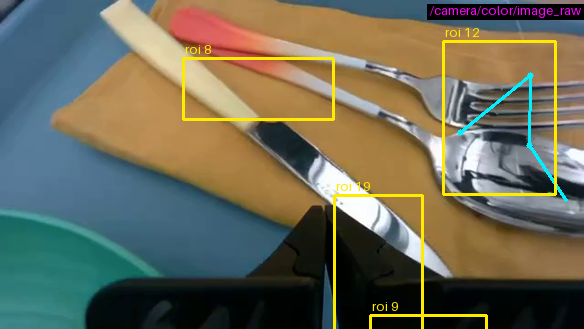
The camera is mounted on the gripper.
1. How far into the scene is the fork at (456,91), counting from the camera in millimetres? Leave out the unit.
132
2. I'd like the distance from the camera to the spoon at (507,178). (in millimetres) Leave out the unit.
113
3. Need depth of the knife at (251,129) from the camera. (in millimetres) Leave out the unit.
129
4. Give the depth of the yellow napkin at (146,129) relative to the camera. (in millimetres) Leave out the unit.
132
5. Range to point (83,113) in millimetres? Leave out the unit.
131
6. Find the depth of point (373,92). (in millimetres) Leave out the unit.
140
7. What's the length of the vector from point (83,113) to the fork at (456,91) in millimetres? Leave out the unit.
168
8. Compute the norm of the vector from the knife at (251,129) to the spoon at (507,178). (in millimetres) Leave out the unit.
104
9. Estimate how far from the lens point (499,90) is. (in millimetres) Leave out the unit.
128
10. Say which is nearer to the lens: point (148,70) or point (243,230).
point (243,230)
